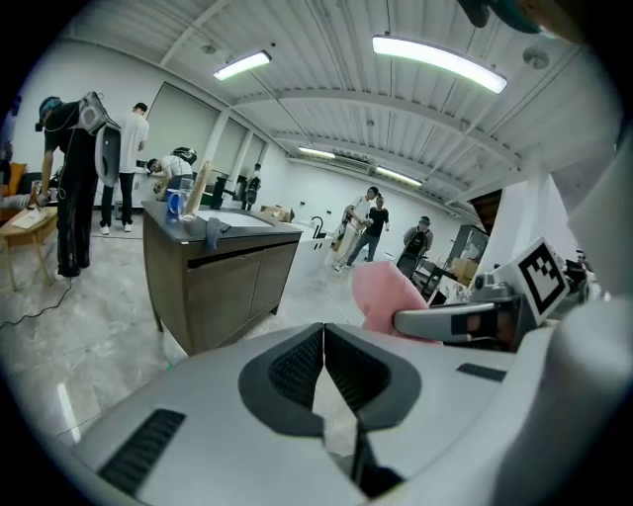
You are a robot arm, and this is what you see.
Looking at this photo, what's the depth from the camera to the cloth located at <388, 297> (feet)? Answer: Around 0.5 ft.
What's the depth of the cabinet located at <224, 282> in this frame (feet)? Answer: Around 1.6 ft.
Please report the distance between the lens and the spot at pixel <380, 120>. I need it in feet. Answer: Around 6.7 ft.
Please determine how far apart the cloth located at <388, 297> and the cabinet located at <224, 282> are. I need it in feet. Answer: Around 1.8 ft.
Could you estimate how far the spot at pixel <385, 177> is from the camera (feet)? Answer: Around 13.5 ft.
